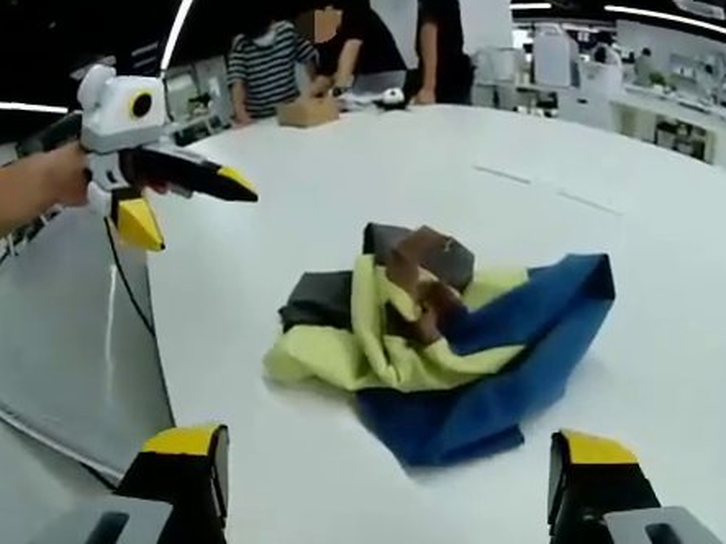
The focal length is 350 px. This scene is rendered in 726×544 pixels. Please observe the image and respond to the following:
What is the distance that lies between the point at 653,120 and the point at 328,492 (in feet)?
16.376

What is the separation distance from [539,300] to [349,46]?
5.727 ft

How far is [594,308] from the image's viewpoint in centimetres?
19.5

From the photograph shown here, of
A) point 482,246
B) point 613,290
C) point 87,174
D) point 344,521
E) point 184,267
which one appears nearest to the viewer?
point 344,521

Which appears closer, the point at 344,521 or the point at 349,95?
the point at 344,521

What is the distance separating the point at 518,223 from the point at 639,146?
626mm

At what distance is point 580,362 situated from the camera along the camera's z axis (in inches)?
8.72

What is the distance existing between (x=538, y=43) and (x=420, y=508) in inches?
107.10

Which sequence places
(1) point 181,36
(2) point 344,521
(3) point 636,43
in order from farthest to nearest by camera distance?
1. (1) point 181,36
2. (3) point 636,43
3. (2) point 344,521

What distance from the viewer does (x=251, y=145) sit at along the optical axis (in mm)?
1108

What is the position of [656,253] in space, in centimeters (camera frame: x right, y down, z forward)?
(34.9, -2.2, 30.5)

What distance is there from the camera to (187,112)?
194.74 inches

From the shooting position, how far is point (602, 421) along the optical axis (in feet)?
0.583

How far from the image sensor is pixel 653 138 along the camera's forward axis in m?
2.998

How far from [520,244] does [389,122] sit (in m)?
0.820

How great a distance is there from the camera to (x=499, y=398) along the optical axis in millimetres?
184

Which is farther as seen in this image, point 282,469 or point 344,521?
point 282,469

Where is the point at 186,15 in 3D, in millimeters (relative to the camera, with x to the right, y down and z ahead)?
(-2803, -3941, 3749)

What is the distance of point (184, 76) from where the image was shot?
4.677 metres

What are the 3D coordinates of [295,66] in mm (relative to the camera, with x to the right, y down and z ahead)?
(-412, -1219, 1775)

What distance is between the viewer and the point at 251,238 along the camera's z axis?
18.95 inches

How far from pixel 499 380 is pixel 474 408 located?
0.023m

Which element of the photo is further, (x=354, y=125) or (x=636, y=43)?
(x=636, y=43)
